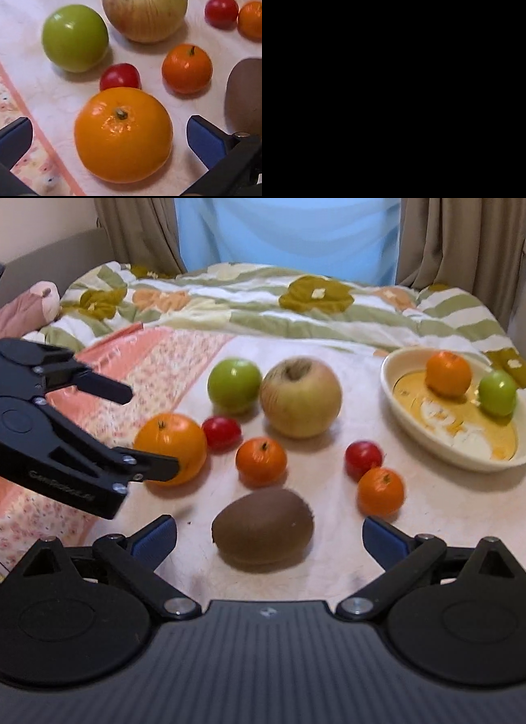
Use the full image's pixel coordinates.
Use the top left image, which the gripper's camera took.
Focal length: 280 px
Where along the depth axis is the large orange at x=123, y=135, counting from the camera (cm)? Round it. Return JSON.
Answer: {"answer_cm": 15}
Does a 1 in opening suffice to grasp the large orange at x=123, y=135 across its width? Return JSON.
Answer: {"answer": false}
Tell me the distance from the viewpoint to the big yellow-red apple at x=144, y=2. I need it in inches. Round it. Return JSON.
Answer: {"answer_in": 8}
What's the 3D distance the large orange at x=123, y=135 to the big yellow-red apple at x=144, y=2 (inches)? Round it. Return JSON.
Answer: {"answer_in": 4}
